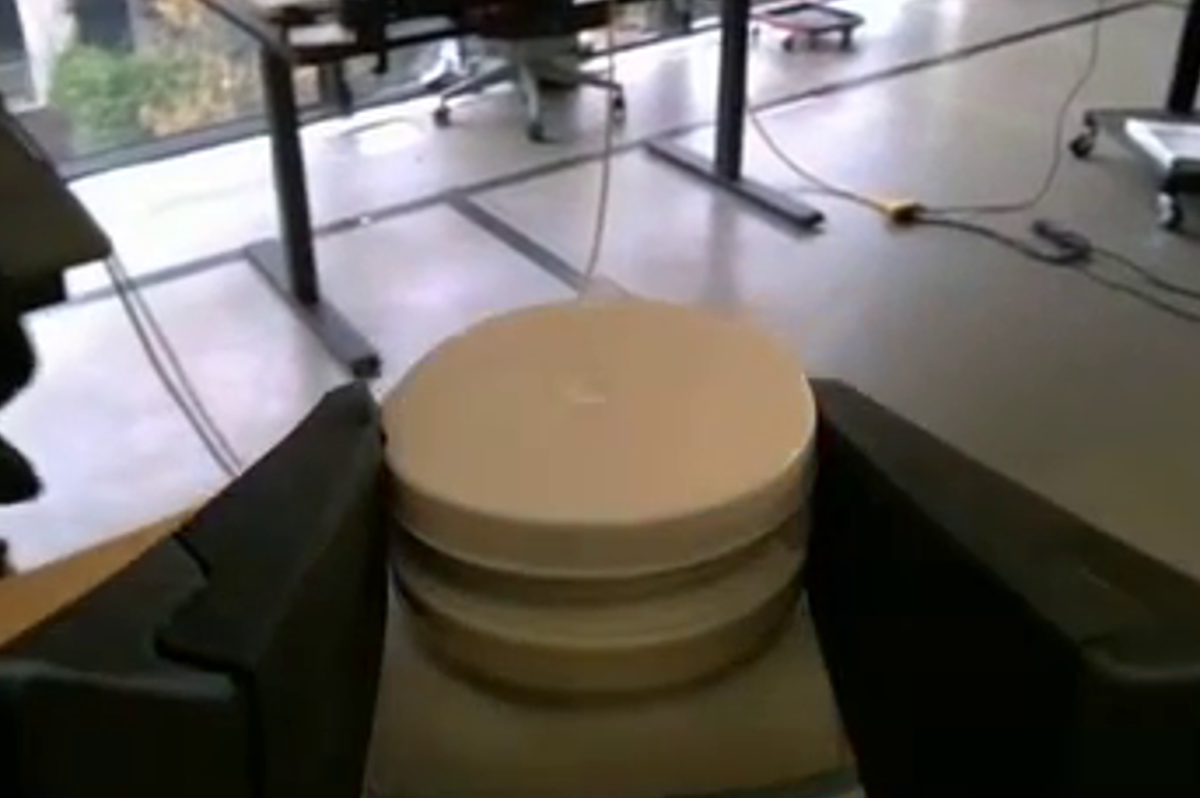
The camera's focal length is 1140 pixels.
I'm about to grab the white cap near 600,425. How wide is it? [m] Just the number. 0.035
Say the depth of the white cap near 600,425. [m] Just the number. 0.093
